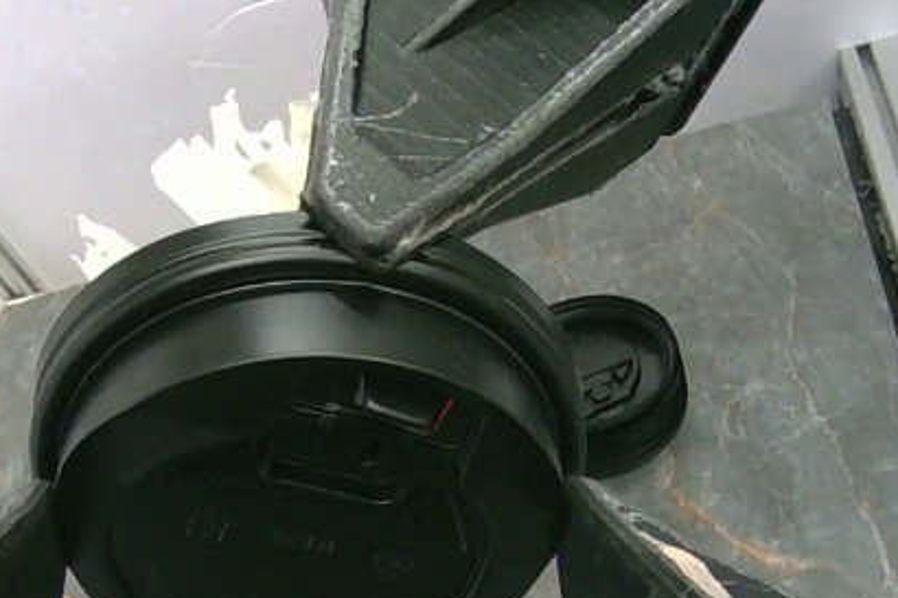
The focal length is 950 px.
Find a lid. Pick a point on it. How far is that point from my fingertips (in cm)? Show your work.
Where the fingertips would meet: at (311, 505), depth ≈ 14.9 cm
Lid: at (627, 355), depth ≈ 48.2 cm
Ahead = object depth - fingertip depth = 48.2 - 14.9 = 33.3 cm
Right of the fingertips ≈ 15.6 cm
Down from the fingertips ≈ -3.4 cm
Straight-line distance = √(ahead² + right² + down²) = √(33.3² + 15.6² + (-3.4)²) = 36.9 cm
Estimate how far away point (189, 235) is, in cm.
12.9
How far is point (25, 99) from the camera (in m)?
0.776
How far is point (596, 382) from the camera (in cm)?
47.7
